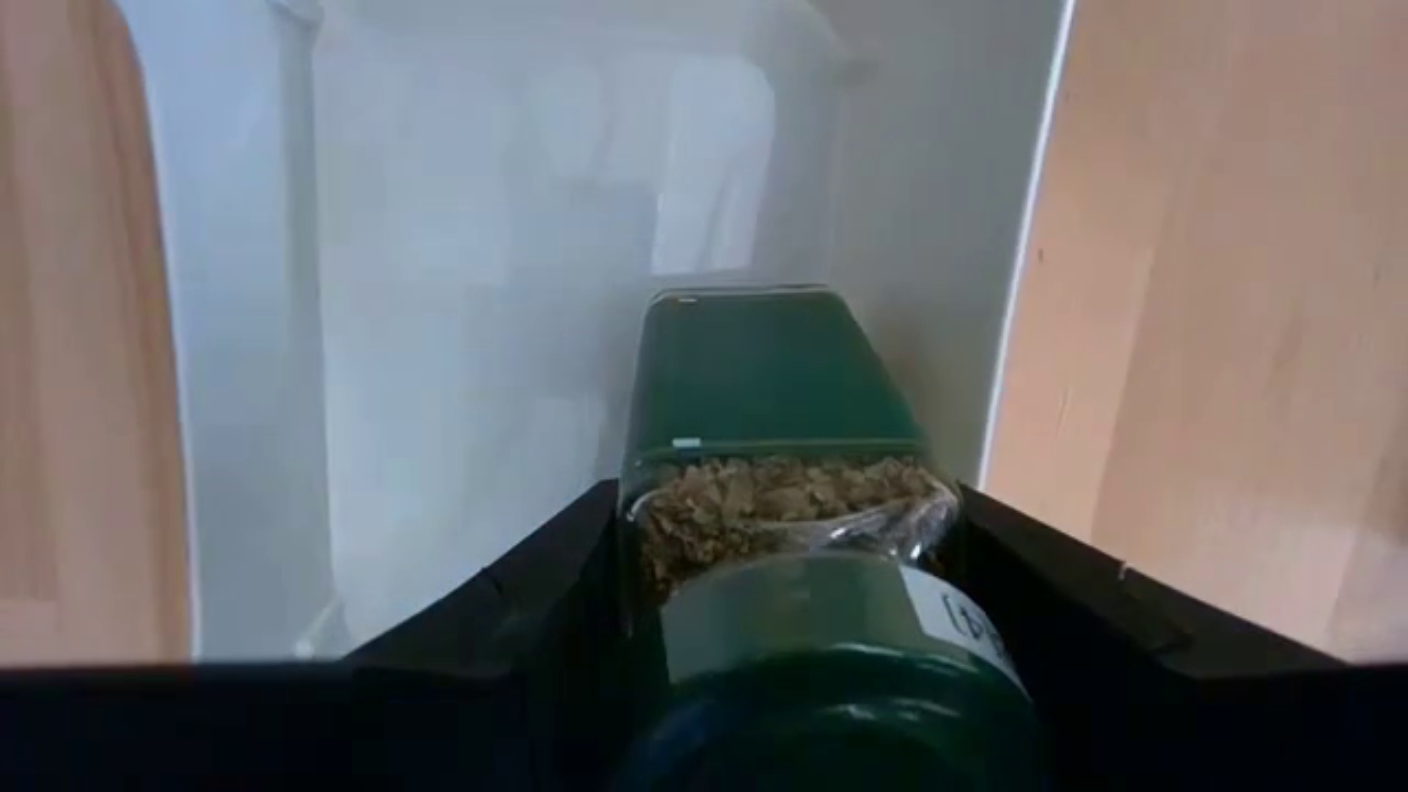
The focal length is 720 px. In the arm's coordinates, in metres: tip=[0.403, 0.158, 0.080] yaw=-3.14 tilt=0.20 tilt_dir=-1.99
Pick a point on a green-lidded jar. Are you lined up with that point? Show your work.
Green-lidded jar: at (828, 683)
Spot straight below the gripper: (774, 516)
Error right in the picture ≈ -0.003 m
Error up in the picture ≈ 0.002 m
Picture right, in the arm's axes = (cos(yaw), sin(yaw)) = (cos(-3.14), sin(-3.14)) = (-1.000, -0.002)
Picture up, in the arm's axes = (-sin(yaw), cos(yaw)) = (0.002, -1.000)
Move = error right · picture right + error up · picture up = -0.003 · (-1.000, -0.002) + 0.002 · (0.002, -1.000) = (0.003, -0.002) m
Target = tip + move = (0.403, 0.158) + (0.003, -0.002) = (0.406, 0.156) m
Length of the move = √(0.003² + (-0.002)²) = 0.004 m
Lined up (within 0.02 m)? 0.004 < 0.02, so yes
